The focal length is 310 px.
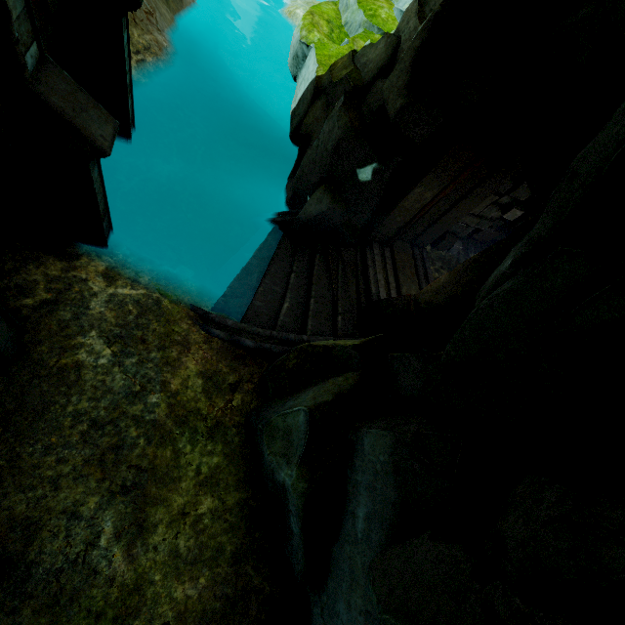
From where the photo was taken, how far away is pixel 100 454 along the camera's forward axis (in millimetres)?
4824

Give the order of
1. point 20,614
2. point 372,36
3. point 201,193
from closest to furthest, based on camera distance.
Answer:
point 20,614 < point 201,193 < point 372,36

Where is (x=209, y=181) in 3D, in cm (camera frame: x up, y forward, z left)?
(392, 934, 308)

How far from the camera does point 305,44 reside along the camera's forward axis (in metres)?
9.31

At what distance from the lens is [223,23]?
1266cm

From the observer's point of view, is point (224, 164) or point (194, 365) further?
point (224, 164)

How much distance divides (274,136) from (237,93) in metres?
2.02

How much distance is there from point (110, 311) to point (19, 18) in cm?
417

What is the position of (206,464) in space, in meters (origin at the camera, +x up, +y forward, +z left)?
(-2.56, 5.28, 1.79)

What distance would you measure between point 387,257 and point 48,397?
7.10 meters

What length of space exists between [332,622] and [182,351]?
475cm

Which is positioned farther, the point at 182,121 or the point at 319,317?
the point at 182,121

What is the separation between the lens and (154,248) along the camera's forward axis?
755 cm

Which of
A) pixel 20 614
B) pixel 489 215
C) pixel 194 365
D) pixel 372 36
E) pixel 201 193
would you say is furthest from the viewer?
pixel 372 36

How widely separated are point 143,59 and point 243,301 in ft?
26.9

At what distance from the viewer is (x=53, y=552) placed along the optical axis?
13.8 ft

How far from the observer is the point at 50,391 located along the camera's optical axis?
489 cm

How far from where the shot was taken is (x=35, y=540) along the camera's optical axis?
4.18 metres

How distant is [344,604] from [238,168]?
10.6 m

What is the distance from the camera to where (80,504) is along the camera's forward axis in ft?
14.8

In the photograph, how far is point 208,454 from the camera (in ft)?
17.6

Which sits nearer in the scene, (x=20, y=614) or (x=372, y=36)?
(x=20, y=614)

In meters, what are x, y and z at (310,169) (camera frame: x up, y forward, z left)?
(3.65, 7.97, 0.06)
